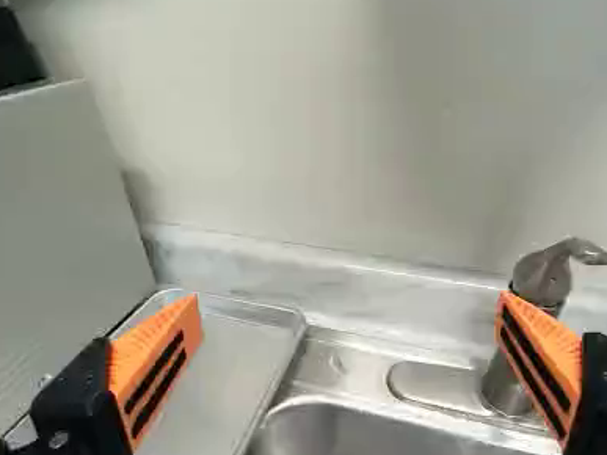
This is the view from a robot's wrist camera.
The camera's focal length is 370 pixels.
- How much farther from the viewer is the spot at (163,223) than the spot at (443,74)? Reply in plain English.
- Around 23.6 cm, I think.
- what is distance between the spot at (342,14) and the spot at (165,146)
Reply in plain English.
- Looks like 29.1 cm.
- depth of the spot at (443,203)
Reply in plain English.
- The depth is 42.0 cm.
